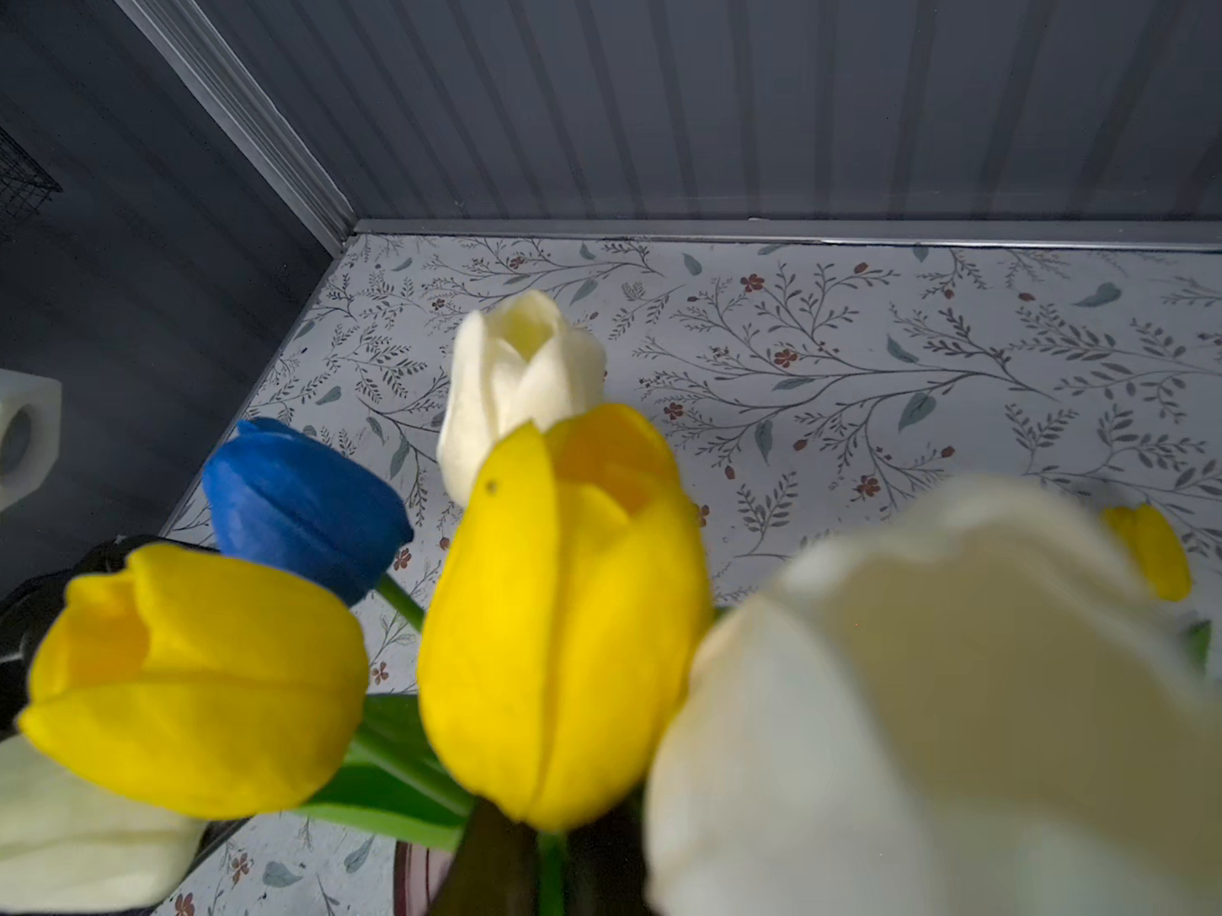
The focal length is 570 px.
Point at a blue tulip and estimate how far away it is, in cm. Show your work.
Location: (311, 518)
Opposite edges: (206, 464), (392, 559)
Size in the image = √((392 − 206)² + (559 − 464)²) = 209 px
Actual size ≈ 4.2 cm
Distance from the camera = focal length × actual size / size in the image = 570 × 4.2 / 209 = 11.5 cm
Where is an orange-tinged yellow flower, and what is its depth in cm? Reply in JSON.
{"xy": [1142, 528], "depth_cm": 27.0}
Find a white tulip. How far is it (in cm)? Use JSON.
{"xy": [24, 840], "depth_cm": 9.6}
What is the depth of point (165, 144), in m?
0.59
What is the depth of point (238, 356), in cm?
67.8
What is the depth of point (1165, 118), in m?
0.33
